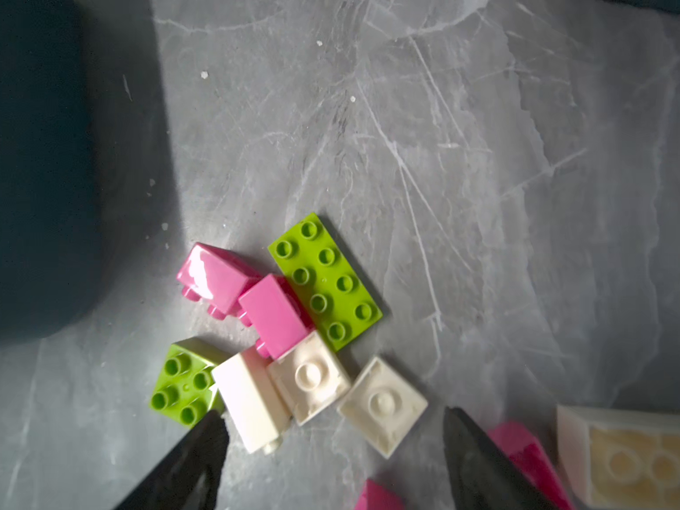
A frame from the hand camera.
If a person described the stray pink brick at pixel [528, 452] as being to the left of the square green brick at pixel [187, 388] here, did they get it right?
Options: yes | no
no
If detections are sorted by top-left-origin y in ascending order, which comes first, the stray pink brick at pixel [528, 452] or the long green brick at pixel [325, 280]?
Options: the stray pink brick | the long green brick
the long green brick
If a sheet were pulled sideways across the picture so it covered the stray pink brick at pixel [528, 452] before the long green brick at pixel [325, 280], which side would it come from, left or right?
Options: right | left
right
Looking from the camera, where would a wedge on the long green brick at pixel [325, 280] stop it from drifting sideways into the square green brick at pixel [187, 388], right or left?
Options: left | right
left
